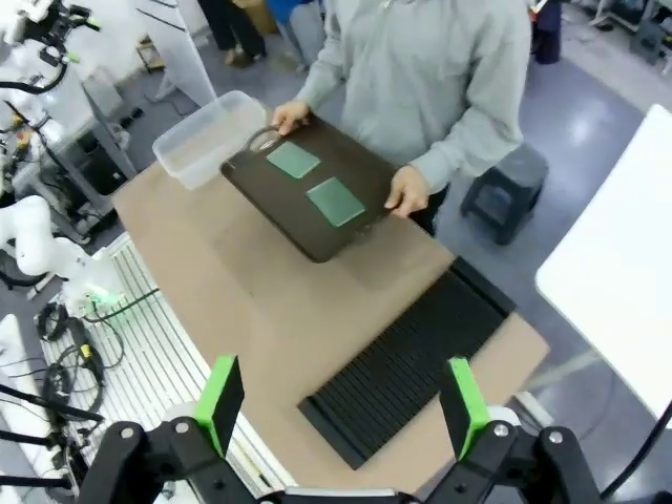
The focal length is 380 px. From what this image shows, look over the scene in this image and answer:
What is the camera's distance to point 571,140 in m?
2.100

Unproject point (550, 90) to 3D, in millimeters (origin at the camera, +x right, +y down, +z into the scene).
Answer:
(1644, -1314, 2331)

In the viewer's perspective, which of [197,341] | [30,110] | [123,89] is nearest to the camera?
[197,341]

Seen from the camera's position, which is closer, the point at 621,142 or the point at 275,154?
the point at 275,154

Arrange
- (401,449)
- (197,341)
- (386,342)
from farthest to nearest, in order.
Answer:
1. (197,341)
2. (386,342)
3. (401,449)

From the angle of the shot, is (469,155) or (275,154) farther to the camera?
(275,154)

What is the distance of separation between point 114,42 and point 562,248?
3.587m

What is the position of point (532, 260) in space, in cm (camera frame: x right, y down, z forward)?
(103.4, -0.9, 178.7)

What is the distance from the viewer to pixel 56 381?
92.4cm

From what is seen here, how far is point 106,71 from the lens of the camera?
2.652 m

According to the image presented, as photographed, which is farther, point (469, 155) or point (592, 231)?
point (592, 231)

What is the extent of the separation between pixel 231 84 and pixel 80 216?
151.6 cm

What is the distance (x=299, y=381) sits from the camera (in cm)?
77.4

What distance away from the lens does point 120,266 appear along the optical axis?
1113 millimetres

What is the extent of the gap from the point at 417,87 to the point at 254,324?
0.626 meters

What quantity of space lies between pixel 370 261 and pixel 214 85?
2505 mm

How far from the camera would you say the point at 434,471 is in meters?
0.662

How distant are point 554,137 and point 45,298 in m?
3.574

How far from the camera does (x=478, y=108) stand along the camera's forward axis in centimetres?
68.9

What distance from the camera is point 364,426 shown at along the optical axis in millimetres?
704

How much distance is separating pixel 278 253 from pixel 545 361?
1.402m

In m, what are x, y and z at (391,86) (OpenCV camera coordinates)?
(0.115, -0.365, 0.716)

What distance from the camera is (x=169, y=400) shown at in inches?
35.69
